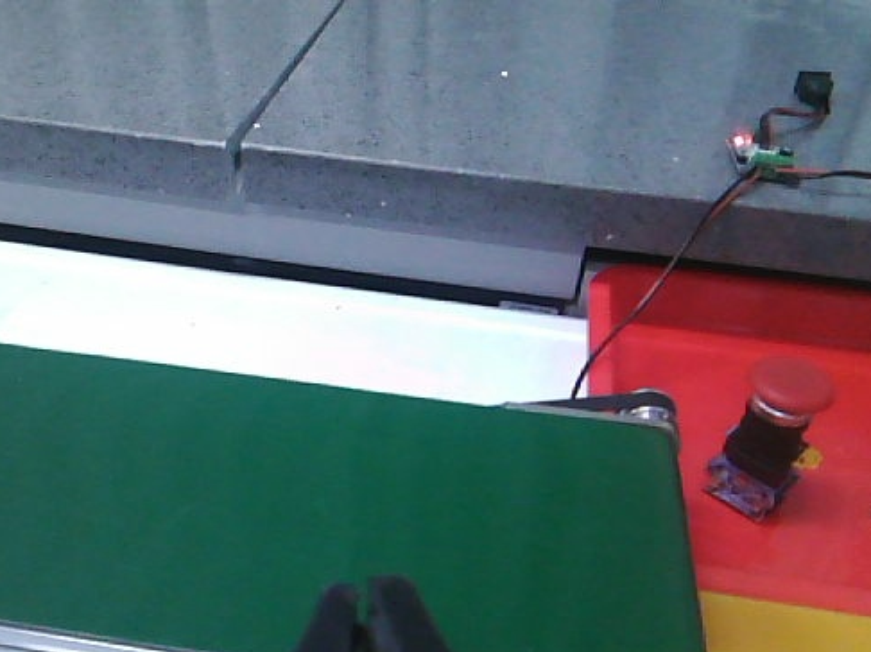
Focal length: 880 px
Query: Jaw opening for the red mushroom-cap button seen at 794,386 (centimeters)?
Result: roughly 3.5 centimeters
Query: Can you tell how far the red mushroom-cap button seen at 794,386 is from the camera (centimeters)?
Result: roughly 40.6 centimeters
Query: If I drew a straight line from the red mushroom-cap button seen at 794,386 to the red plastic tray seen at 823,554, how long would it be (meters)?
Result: roughly 0.088 meters
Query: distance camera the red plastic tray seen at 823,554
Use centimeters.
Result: roughly 43.0 centimeters
